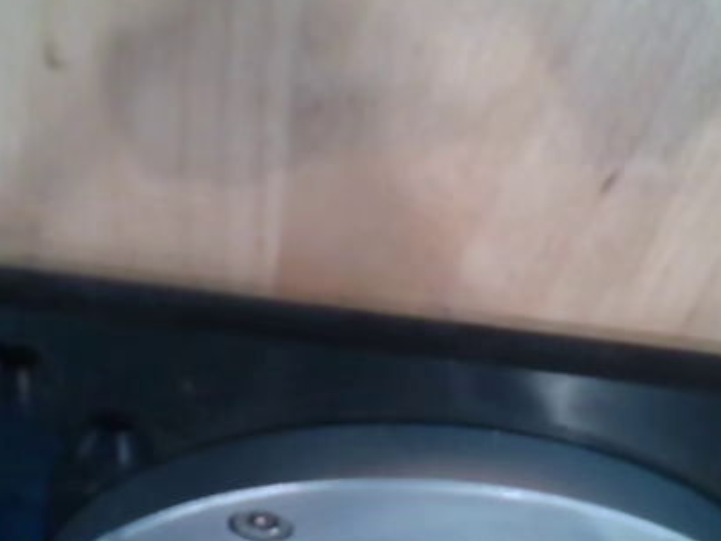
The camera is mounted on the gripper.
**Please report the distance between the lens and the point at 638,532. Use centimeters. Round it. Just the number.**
14

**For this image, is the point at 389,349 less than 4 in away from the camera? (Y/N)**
N

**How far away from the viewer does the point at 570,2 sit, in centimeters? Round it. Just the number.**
10

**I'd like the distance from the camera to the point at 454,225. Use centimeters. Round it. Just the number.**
12

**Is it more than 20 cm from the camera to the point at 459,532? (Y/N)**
N

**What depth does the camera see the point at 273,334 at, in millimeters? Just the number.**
132

